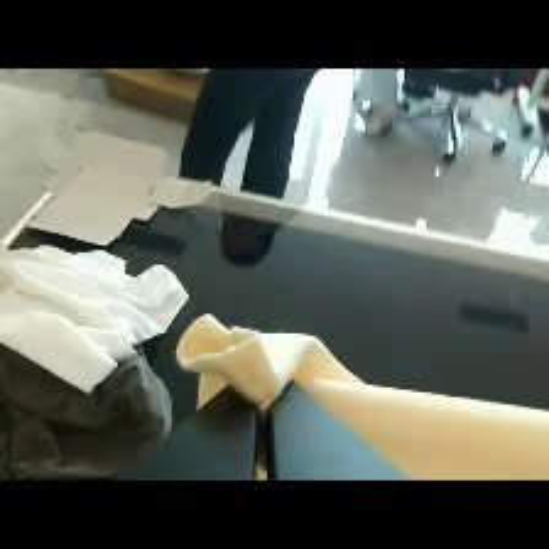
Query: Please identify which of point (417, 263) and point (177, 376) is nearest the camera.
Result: Looks like point (177, 376).
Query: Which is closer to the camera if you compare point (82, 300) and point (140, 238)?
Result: Point (82, 300), by the look of it.
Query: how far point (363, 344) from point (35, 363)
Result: 0.445 metres
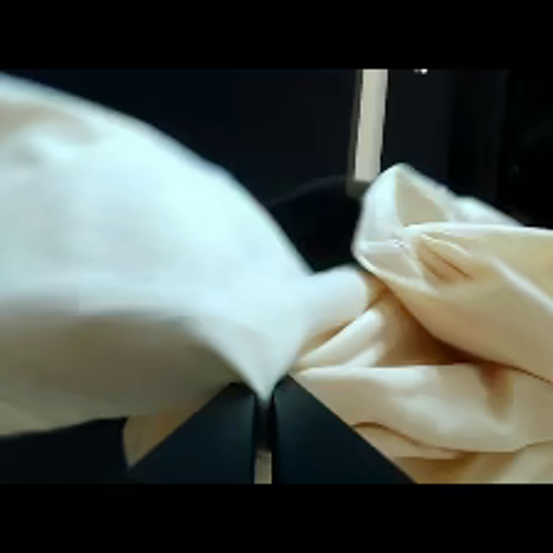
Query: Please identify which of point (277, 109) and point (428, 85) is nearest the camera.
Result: Looks like point (277, 109).
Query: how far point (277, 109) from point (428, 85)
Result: 0.137 metres
